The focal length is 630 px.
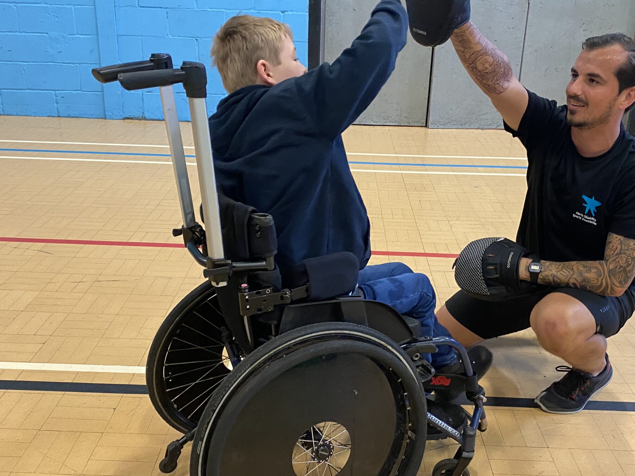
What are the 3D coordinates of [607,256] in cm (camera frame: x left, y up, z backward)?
(-85, -5, -182)

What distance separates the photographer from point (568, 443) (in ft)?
5.91

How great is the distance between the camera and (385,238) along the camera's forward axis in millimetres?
3258

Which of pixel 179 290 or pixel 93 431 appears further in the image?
pixel 179 290

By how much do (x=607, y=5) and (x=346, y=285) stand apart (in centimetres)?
537

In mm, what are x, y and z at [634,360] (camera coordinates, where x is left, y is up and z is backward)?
(-1147, -442, -2224)

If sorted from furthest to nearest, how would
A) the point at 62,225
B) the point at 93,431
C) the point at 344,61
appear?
the point at 62,225
the point at 93,431
the point at 344,61

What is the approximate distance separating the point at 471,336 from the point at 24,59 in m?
4.93

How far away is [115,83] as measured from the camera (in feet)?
18.3

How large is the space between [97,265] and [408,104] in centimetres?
384

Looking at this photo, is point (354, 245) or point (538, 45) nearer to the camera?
point (354, 245)

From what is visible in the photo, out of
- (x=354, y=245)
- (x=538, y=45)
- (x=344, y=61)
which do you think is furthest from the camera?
(x=538, y=45)

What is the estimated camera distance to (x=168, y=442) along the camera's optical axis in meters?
1.78

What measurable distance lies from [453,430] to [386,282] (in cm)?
41

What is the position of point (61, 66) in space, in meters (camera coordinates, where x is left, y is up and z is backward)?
(2.22, 1.48, -5.55)

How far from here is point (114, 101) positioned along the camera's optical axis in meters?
5.70

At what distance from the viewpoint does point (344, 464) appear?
1368 millimetres

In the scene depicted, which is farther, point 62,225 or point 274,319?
point 62,225

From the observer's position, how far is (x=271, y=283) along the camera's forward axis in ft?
4.29

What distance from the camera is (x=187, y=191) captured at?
131 cm

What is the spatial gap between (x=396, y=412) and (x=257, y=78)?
0.81m

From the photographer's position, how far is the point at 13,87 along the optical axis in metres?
5.61

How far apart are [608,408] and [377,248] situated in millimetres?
1410
